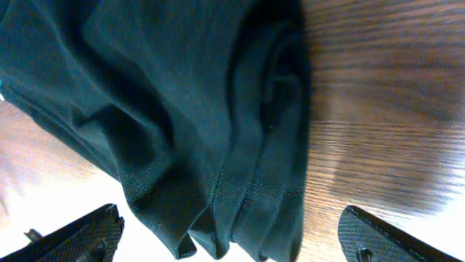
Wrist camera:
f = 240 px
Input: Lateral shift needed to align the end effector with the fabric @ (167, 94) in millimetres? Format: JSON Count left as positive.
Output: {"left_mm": 33}
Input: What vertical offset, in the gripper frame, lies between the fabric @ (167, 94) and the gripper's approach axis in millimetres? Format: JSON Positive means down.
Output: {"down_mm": -36}
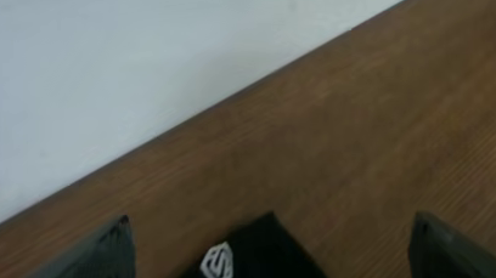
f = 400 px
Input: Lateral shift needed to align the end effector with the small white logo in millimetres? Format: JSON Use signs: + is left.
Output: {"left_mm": 27}
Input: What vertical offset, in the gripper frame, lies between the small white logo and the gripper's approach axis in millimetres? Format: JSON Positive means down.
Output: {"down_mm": 84}
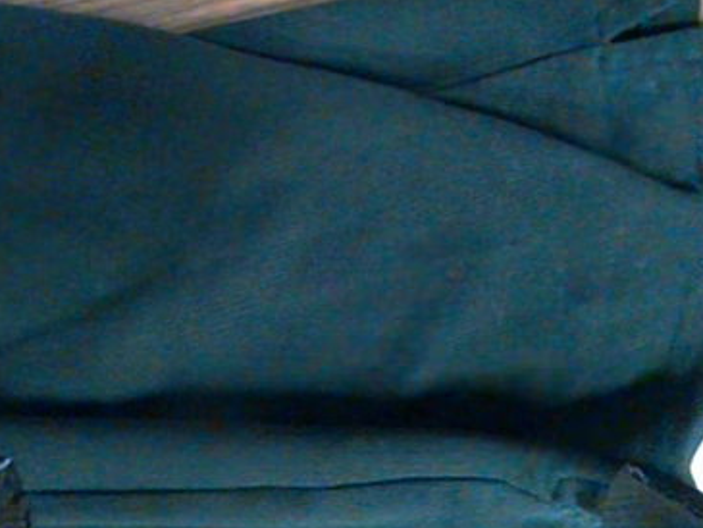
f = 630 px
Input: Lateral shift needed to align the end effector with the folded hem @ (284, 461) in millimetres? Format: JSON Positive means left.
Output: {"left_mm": 11}
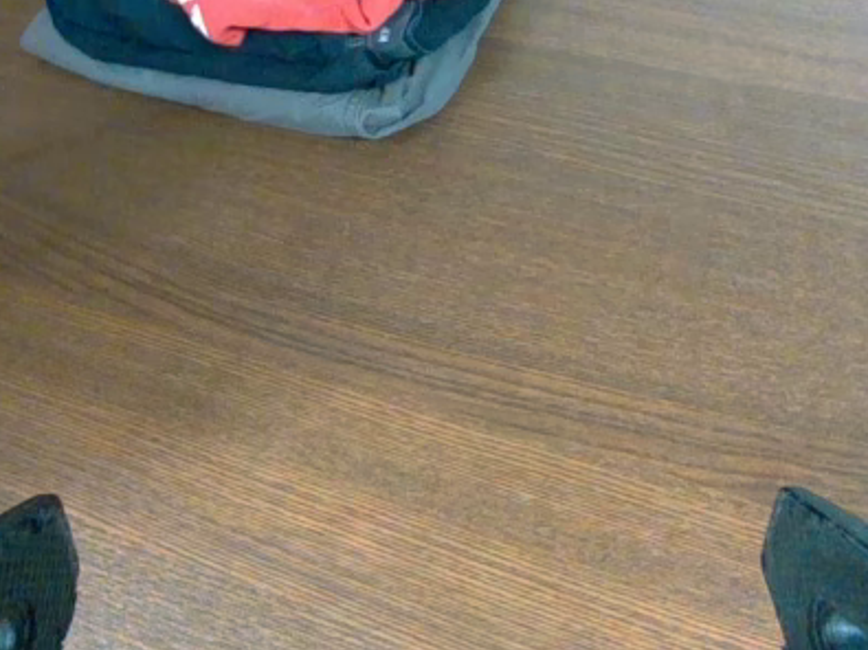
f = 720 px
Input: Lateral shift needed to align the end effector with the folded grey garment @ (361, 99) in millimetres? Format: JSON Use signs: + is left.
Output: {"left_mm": 39}
